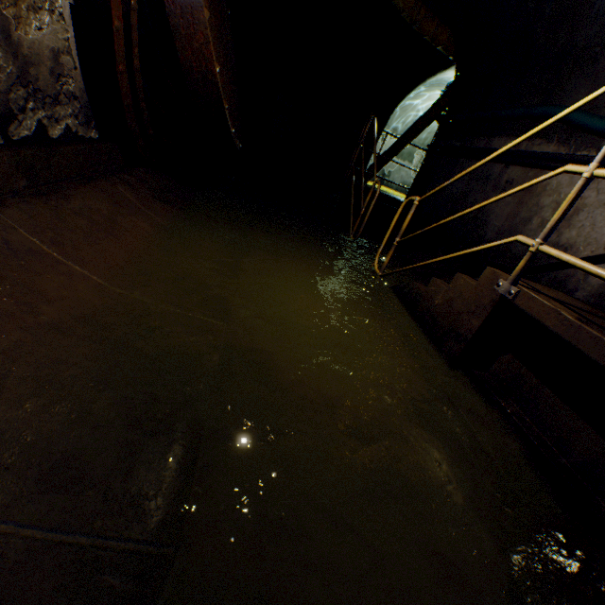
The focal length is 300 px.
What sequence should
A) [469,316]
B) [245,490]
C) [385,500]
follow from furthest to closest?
1. [469,316]
2. [385,500]
3. [245,490]

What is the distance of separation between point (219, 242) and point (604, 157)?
9.67 feet

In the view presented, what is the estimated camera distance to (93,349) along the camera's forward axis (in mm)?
1390

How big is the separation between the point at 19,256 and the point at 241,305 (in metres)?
1.38

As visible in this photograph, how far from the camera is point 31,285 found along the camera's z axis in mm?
1437

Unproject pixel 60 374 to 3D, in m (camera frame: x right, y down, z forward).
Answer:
(-0.97, 0.29, 1.22)

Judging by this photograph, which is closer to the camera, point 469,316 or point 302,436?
point 302,436

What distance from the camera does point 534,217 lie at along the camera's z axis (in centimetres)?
356

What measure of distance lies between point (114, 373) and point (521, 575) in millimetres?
1898

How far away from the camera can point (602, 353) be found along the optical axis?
1474mm

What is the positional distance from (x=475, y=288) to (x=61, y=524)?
259cm

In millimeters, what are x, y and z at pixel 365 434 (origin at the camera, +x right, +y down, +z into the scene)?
(366, 768, 1762)

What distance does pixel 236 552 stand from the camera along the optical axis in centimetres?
107

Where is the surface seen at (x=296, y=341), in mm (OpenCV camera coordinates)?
(-47, 303, 2336)

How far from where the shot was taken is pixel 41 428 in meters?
1.04

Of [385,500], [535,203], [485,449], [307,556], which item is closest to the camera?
[307,556]

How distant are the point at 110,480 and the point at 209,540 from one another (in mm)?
406

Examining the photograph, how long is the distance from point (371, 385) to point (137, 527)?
1.62 metres

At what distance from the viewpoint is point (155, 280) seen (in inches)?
81.5

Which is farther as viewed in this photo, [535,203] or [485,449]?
[535,203]

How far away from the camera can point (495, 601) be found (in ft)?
4.03

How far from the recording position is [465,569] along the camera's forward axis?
1.30 meters

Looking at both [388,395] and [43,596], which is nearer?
[43,596]
